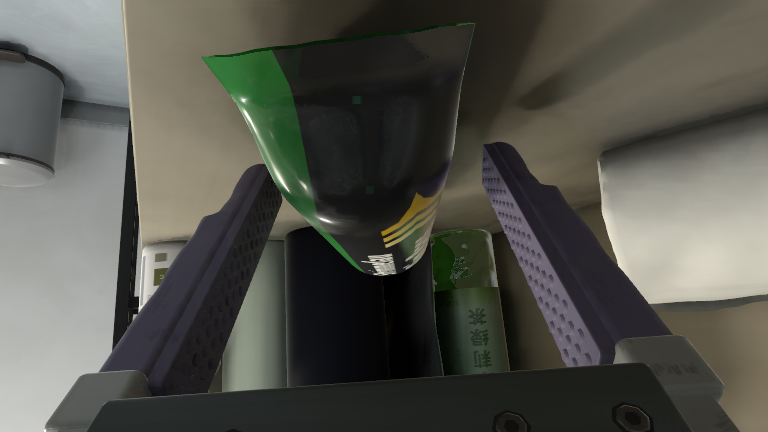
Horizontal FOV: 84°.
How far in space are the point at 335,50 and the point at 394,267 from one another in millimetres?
123

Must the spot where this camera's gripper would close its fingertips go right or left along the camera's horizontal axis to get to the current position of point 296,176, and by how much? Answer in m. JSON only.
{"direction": "left", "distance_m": 0.019}

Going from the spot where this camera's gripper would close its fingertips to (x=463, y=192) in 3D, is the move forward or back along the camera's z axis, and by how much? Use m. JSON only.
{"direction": "forward", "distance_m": 0.104}

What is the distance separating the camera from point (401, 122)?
0.320ft

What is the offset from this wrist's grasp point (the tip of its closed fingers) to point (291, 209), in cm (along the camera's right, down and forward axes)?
(-5.9, 1.3, 11.3)

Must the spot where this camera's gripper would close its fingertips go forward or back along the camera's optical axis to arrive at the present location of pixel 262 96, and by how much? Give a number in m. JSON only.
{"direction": "back", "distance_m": 0.073}

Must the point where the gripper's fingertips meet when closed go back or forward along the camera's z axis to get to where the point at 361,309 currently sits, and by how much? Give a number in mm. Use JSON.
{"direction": "forward", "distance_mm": 149}

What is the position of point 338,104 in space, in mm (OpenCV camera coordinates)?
(-10, -25, 96)

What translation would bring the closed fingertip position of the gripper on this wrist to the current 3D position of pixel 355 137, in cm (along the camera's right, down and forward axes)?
(-0.5, -0.1, -6.9)

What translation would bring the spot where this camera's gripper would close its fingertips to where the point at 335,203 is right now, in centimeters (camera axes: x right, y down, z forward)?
(-1.0, 1.4, -6.5)

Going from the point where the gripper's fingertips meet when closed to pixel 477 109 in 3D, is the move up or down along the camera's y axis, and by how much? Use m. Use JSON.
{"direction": "up", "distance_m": 0.024}

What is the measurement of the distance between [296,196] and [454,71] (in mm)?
47

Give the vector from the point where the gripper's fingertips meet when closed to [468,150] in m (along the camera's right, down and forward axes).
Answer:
(0.042, -0.014, 0.035)

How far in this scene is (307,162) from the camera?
0.329ft

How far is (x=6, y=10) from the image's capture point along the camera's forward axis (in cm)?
116.6

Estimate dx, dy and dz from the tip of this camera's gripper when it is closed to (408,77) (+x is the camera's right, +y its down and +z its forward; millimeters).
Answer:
(7, -13, -74)

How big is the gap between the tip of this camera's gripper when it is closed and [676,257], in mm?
126

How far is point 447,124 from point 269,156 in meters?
0.043

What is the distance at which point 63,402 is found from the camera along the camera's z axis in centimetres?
7.4

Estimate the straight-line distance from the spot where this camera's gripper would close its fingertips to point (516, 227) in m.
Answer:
0.062
